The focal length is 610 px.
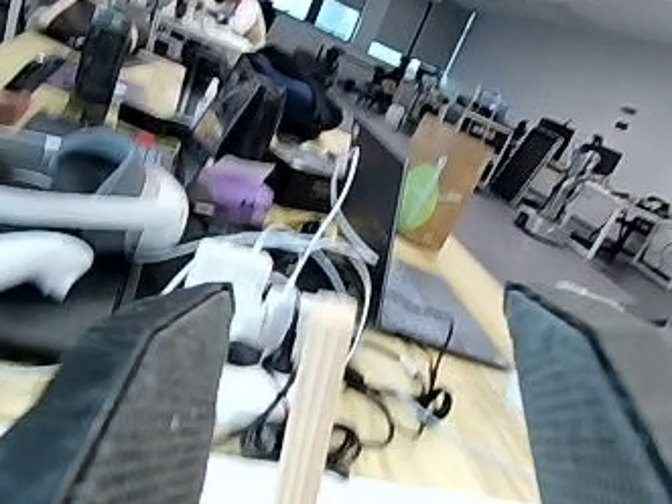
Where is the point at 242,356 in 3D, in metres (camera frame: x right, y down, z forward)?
(-0.092, 0.103, 0.608)

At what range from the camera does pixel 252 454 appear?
1.707ft

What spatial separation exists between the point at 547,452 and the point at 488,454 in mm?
642

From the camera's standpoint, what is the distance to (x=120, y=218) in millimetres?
652

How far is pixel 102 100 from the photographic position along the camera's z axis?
4.218 feet

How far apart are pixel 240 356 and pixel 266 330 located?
38 millimetres

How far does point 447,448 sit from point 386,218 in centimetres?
29.9

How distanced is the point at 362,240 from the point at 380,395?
0.21 metres

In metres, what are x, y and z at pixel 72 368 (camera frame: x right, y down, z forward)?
(-0.029, 0.013, 0.069)

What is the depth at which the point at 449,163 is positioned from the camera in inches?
53.50

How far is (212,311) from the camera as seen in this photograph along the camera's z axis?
92mm

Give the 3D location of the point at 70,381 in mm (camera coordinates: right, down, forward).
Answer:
(-29, 14, 68)

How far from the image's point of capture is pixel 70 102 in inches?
49.37

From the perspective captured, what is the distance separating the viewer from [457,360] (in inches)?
34.15

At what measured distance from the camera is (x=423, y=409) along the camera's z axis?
70.4cm

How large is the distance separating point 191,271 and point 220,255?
0.04m

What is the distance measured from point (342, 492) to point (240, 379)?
0.474 ft

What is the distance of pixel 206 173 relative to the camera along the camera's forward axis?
3.444ft
